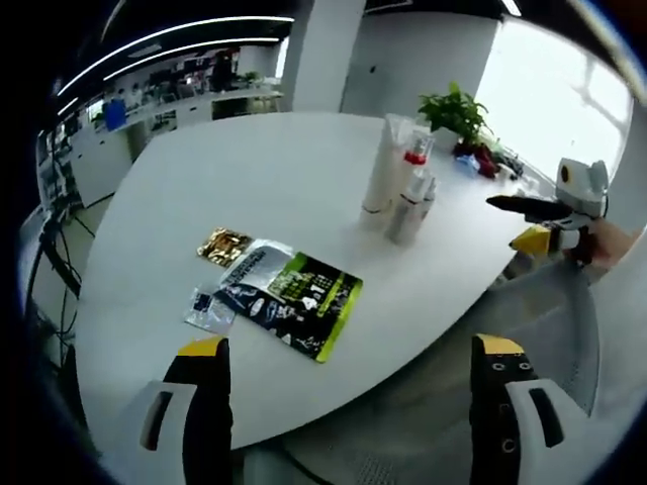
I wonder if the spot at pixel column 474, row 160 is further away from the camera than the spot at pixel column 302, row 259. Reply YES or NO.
YES.
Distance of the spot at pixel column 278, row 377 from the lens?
172mm.
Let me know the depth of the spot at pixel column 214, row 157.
463mm.
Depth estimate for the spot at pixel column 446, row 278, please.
307mm.
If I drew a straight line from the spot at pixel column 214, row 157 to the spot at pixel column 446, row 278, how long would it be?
611mm.
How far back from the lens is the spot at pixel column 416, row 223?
322mm.
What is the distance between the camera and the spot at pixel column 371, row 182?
302mm.
